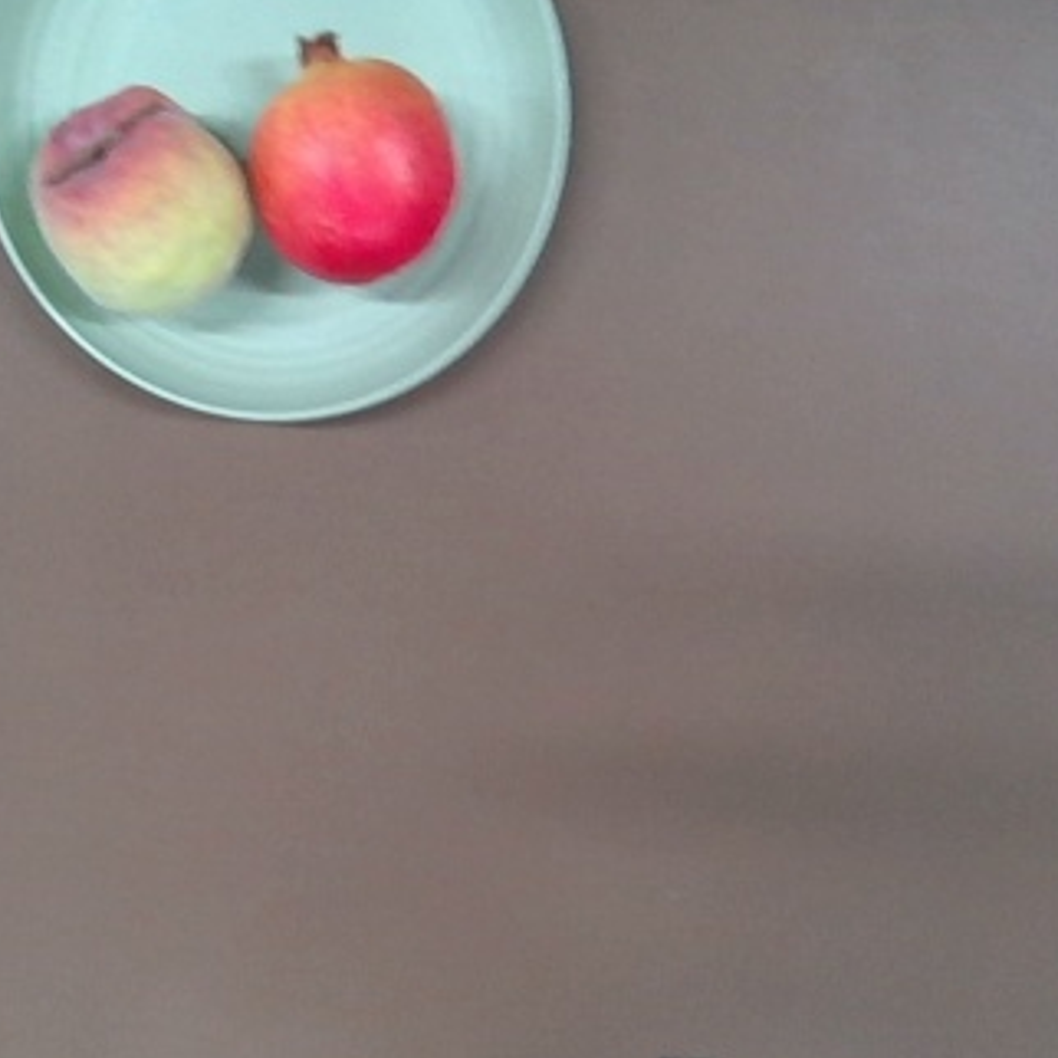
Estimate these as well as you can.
If this image were split down the middle into two tiles, which tile would hold the peach-coloured fruit at (139, 192), left or right?
Options: right | left
Answer: left
Would pushing the peach-coloured fruit at (139, 192) toward the red fruit at (349, 146) send it rightward in this image?
Options: no | yes
Answer: yes
